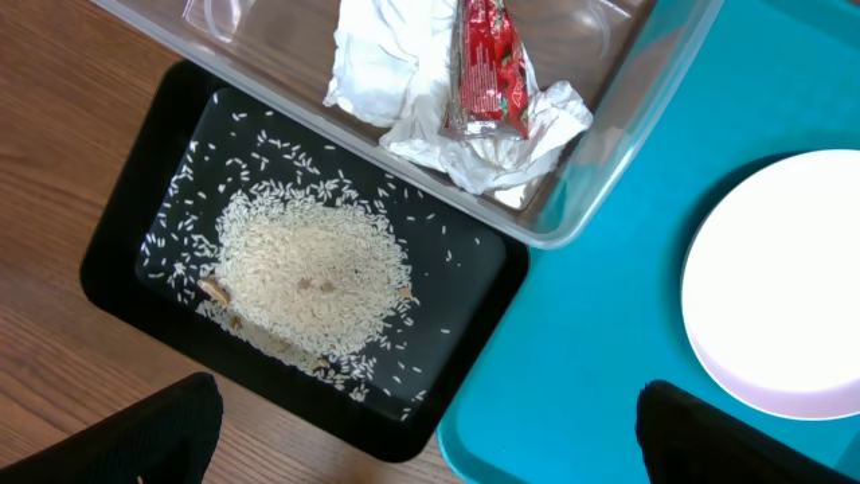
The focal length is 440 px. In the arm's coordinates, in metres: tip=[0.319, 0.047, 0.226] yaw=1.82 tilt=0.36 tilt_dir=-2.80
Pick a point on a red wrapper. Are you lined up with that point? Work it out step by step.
Red wrapper: at (488, 109)
Spot straight below the gripper: (440, 259)
Offset right in the picture ~ 0.029 m
Offset up in the picture ~ 0.099 m
Picture right, in the arm's axes = (cos(yaw), sin(yaw)) = (cos(1.82), sin(1.82)) = (-0.247, 0.969)
Picture up, in the arm's axes = (-sin(yaw), cos(yaw)) = (-0.969, -0.247)
Move = offset right * picture right + offset up * picture up = 0.029 * (-0.247, 0.969) + 0.099 * (-0.969, -0.247) = (-0.103, 0.004) m
Goal = tip + move = (0.319, 0.047) + (-0.103, 0.004) = (0.216, 0.051) m
Length of the move = sqrt((-0.103)**2 + 0.004**2) = 0.103 m
Lined up (within 0.02 m)? 0.103 >= 0.02, so no
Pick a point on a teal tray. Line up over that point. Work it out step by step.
Teal tray: at (589, 338)
Spot straight below the gripper: (440, 259)
Offset right in the picture ~ 0.113 m
Offset up in the picture ~ -0.058 m
Picture right, in the arm's axes = (cos(yaw), sin(yaw)) = (cos(1.82), sin(1.82)) = (-0.247, 0.969)
Picture up, in the arm's axes = (-sin(yaw), cos(yaw)) = (-0.969, -0.247)
Move = offset right * picture right + offset up * picture up = 0.113 * (-0.247, 0.969) + (-0.058) * (-0.969, -0.247) = (0.028, 0.124) m
Goal = tip + move = (0.319, 0.047) + (0.028, 0.124) = (0.347, 0.171) m
Length of the move = sqrt(0.028**2 + 0.124**2) = 0.127 m
Lined up before the move (within 0.02 m)? 0.127 >= 0.02, so no
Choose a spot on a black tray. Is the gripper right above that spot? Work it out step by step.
Black tray: at (368, 425)
Spot straight below the gripper: (440, 259)
Offset right in the picture ~ -0.052 m
Offset up in the picture ~ -0.127 m
Picture right, in the arm's axes = (cos(yaw), sin(yaw)) = (cos(1.82), sin(1.82)) = (-0.247, 0.969)
Picture up, in the arm's axes = (-sin(yaw), cos(yaw)) = (-0.969, -0.247)
Move = offset right * picture right + offset up * picture up = -0.052 * (-0.247, 0.969) + (-0.127) * (-0.969, -0.247) = (0.136, -0.019) m
Goal = tip + move = (0.319, 0.047) + (0.136, -0.019) = (0.455, 0.028) m
Length of the move = sqrt(0.136**2 + (-0.019)**2) = 0.137 m
Lined up (within 0.02 m)? 0.137 >= 0.02, so no
